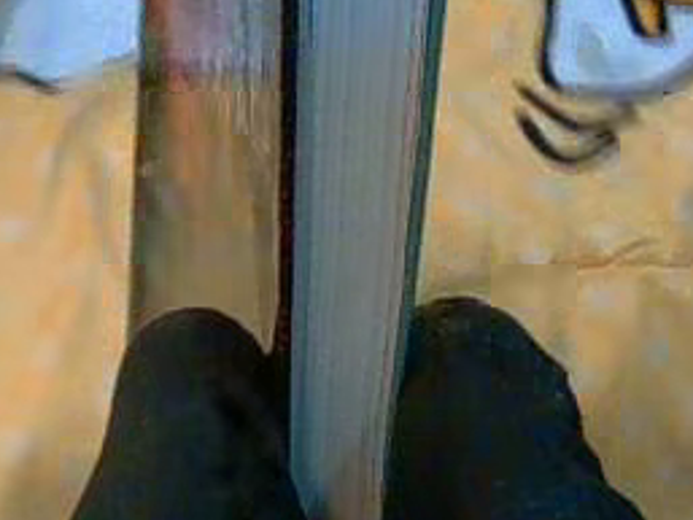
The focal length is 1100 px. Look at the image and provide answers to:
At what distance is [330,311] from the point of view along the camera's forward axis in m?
0.074

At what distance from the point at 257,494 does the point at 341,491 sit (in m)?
0.013

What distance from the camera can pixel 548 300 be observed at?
38.4 centimetres

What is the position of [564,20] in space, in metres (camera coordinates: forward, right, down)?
(0.460, 0.087, -0.097)

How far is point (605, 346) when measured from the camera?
0.387 meters

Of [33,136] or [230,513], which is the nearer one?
[230,513]

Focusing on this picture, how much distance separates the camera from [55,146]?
0.374 meters

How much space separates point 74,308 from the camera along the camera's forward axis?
333 millimetres

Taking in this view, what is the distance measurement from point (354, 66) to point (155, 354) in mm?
26

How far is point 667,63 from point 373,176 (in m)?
0.407

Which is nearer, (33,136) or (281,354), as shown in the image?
(281,354)

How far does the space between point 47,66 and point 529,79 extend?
18.3 cm

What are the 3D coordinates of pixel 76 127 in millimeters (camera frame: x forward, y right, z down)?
(382, -95, -46)

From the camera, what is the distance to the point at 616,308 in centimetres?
39.1

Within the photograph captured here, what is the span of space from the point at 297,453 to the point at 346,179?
20 millimetres

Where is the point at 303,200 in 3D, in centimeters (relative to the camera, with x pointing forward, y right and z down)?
(7.1, -0.3, -0.4)

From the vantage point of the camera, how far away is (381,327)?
7.5cm

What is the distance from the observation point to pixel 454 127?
0.411m

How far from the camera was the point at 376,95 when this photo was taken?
70 millimetres

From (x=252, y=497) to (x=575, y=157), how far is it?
1.190 feet
